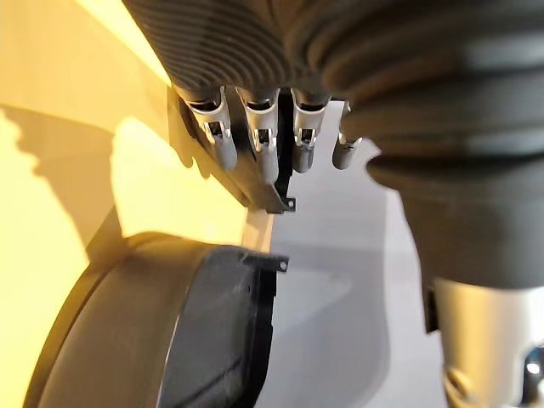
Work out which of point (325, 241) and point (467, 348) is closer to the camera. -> point (467, 348)
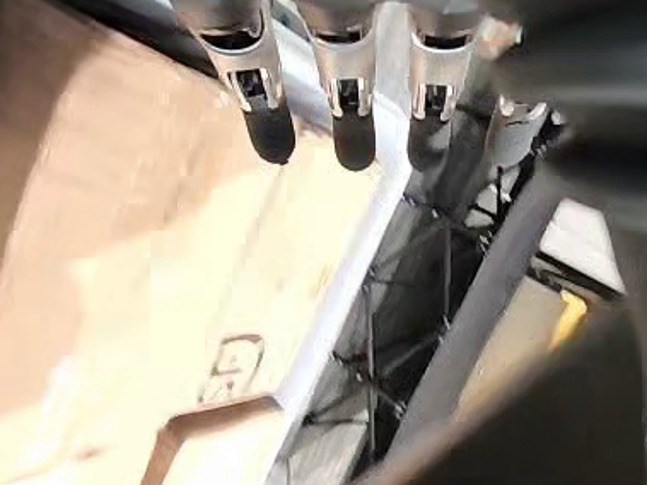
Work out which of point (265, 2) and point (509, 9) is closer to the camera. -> point (509, 9)
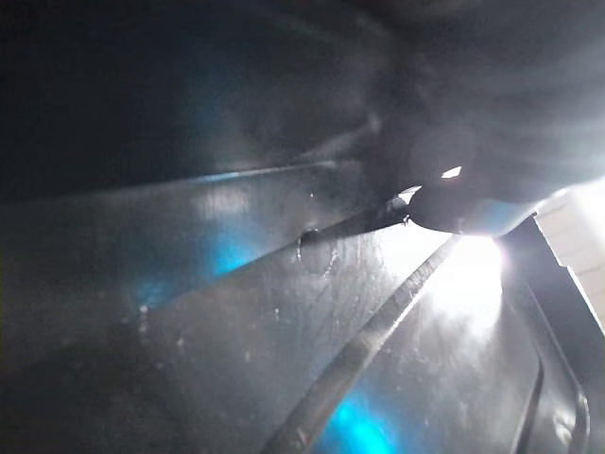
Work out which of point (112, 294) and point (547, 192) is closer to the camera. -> point (112, 294)
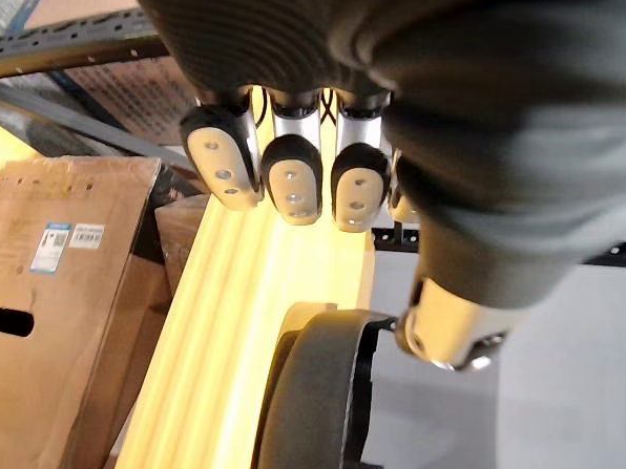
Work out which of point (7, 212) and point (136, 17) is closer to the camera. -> point (136, 17)
